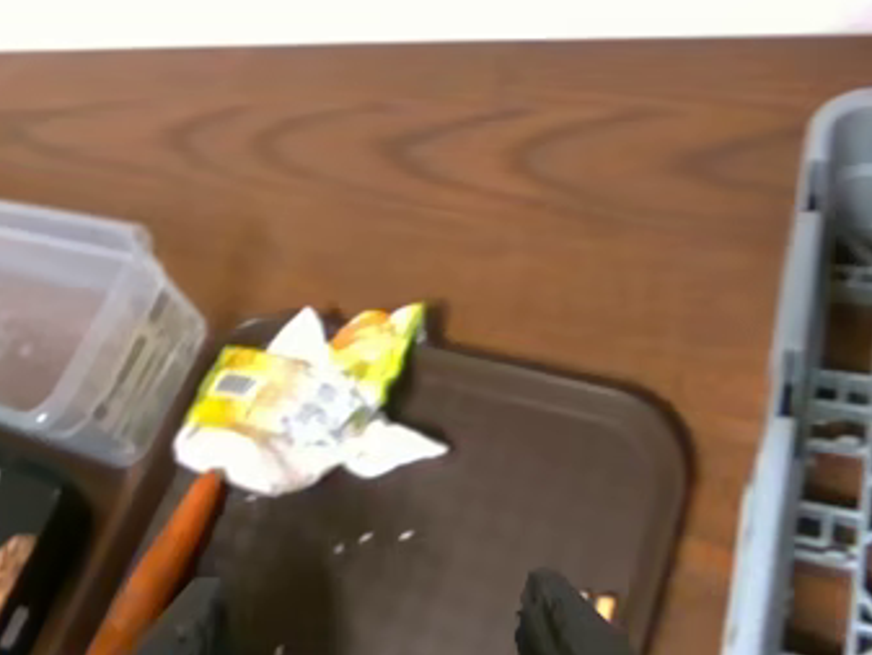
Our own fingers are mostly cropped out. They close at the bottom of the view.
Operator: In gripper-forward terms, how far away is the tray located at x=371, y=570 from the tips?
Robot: 279mm
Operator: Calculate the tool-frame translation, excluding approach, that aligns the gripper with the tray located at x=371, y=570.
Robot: 3mm left; 226mm down
